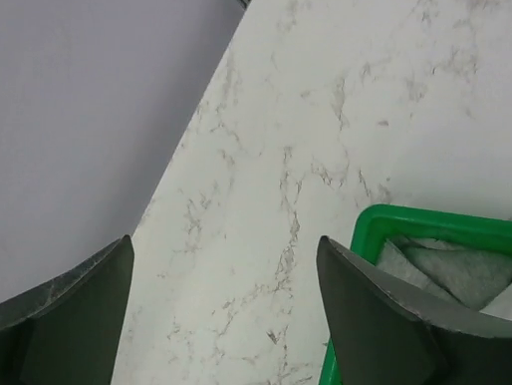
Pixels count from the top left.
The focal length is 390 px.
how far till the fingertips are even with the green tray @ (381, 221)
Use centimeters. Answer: That'd be 10.6 centimeters.
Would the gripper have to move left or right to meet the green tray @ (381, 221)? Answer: Right.
